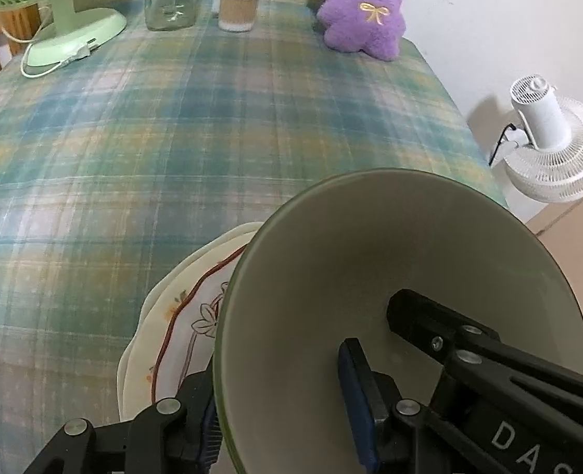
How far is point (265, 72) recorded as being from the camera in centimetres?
33.8

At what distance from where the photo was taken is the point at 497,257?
4.25 inches

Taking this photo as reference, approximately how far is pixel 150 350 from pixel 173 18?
0.44 metres

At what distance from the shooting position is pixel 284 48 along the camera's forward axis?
38.0 centimetres

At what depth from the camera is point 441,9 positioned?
0.45m

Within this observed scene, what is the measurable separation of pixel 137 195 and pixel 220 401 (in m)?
0.20

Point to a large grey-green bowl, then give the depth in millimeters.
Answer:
(328, 274), 112 millimeters

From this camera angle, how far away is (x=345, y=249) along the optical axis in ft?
0.37

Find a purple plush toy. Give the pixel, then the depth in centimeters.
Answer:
(362, 3), 35.7 centimeters

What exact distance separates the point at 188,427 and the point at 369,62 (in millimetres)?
475

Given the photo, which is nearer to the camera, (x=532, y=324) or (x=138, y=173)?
(x=532, y=324)

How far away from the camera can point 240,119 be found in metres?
0.29

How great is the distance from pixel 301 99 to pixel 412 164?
0.13 metres

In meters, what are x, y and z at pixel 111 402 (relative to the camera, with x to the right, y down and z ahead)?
(-0.108, 0.097, 0.150)

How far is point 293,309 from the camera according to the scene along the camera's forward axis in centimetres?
10.2

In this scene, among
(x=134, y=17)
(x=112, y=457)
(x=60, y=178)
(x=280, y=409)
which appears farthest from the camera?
(x=134, y=17)

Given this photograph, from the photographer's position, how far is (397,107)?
356mm

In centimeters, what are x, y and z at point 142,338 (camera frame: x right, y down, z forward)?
(-7.2, 4.8, 13.7)

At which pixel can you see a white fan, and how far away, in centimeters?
[552,144], 48.8 centimeters

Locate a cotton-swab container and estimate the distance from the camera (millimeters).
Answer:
[239,5], 353 millimeters

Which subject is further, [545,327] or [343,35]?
[343,35]
